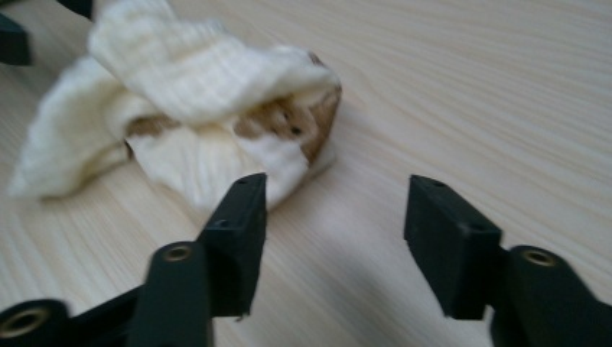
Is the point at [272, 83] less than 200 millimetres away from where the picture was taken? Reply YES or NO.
YES.

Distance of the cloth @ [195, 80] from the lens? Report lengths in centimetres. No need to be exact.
Roughly 13 centimetres.

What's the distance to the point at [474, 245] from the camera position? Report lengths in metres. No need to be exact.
0.07 metres from the camera.

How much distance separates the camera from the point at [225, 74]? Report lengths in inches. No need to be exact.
I'd estimate 5 inches.

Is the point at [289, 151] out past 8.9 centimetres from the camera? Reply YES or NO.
YES.

